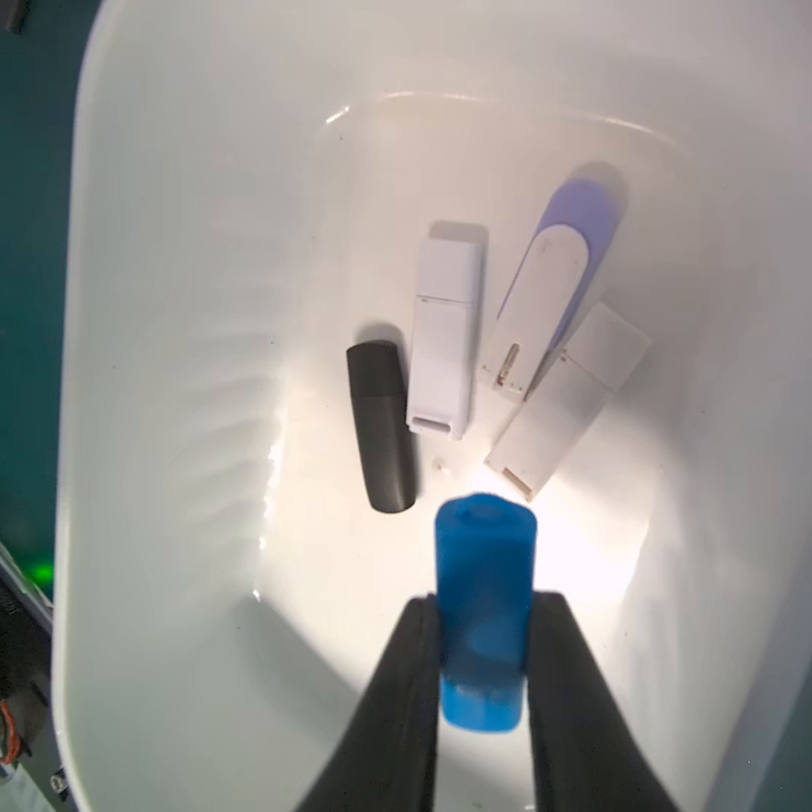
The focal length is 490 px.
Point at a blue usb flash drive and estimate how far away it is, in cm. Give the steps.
Pixel: (485, 581)
Edges: (485, 493), (485, 733)
Apparent span = 733 − 493 = 240 px
Actual span ≈ 4.1 cm
Distance = focal length × actual span / apparent span = 490 × 4.1 / 240 = 8.4 cm
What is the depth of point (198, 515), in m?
0.166
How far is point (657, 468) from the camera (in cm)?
13.5
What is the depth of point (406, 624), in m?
0.082
